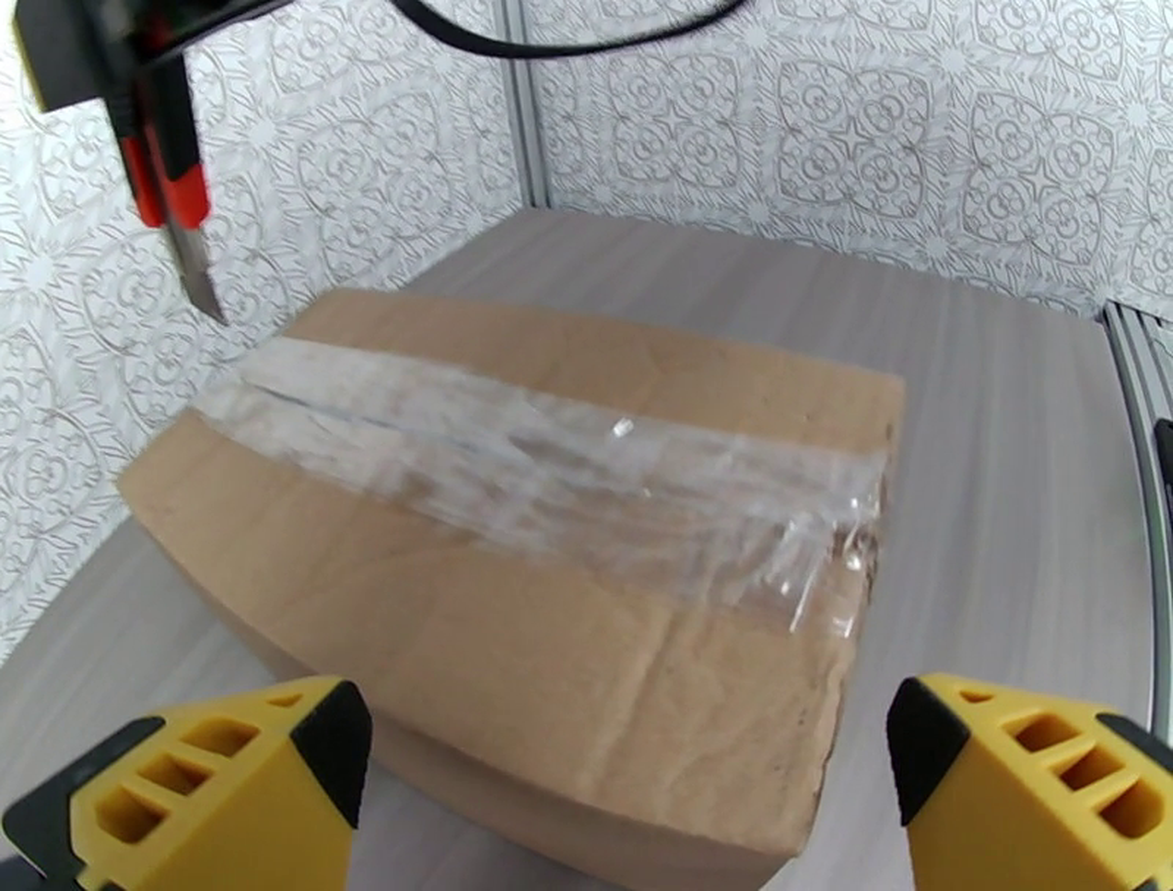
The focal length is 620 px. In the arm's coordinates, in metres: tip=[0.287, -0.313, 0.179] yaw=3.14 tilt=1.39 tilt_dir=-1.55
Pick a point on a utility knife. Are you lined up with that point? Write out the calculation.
Utility knife: at (176, 220)
Spot straight below the gripper: (660, 878)
Error right in the picture ≈ -0.125 m
Error up in the picture ≈ 0.104 m
Picture right, in the arm's axes = (cos(yaw), sin(yaw)) = (cos(3.14), sin(3.14)) = (-1.000, 0.002)
Picture up, in the arm's axes = (-sin(yaw), cos(yaw)) = (-0.002, -1.000)
Move = error right * picture right + error up * picture up = -0.125 * (-1.000, 0.002) + 0.104 * (-0.002, -1.000) = (0.125, -0.104) m
New position = tip + move = (0.287, -0.313) + (0.125, -0.104) = (0.412, -0.417) m
Length of the move = sqrt(0.125^2 + (-0.104)^2) = 0.163 m
Lined up (within 0.02 m)? 0.163 >= 0.02, so no
